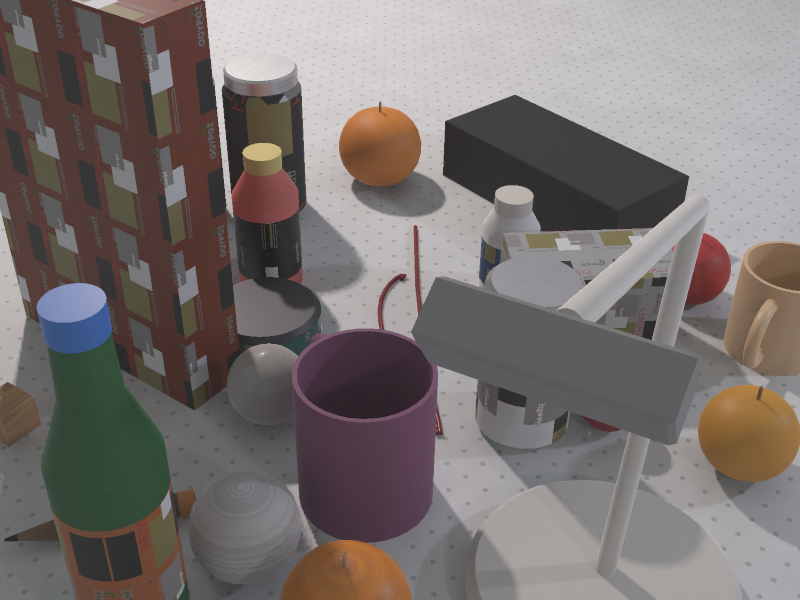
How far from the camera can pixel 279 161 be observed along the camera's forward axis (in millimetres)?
816

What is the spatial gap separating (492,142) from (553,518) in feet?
1.386

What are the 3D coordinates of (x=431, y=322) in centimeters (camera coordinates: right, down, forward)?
(1.0, 0.7, 34.9)

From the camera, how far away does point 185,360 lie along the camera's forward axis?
28.60 inches

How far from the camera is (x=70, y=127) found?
2.214 feet

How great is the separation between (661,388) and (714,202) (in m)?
0.725

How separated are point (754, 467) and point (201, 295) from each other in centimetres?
38.0

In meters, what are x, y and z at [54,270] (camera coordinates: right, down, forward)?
(-0.256, -0.022, 0.777)

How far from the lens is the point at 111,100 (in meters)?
0.634

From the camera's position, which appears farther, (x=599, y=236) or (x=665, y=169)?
(x=665, y=169)

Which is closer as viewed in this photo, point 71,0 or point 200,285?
point 71,0

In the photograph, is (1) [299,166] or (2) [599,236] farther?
(1) [299,166]

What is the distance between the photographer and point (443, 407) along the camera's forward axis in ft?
2.491

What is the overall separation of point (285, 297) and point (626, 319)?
0.258m

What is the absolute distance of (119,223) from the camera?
2.277 ft

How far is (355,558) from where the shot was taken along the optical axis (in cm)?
56.1

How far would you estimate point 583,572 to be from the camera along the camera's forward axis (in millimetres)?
616
